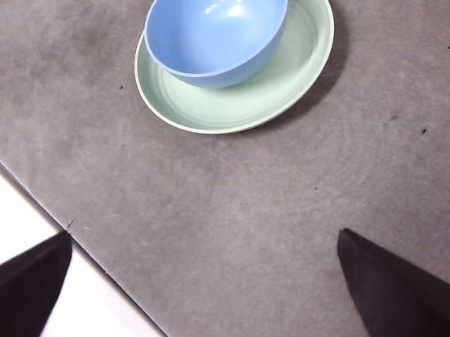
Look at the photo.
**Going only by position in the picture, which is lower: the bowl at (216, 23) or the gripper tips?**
the gripper tips

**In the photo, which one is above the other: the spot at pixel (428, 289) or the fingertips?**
the fingertips

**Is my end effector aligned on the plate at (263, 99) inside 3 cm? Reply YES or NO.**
NO

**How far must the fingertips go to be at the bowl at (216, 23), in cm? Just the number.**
30.9

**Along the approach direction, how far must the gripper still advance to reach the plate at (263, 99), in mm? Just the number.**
234

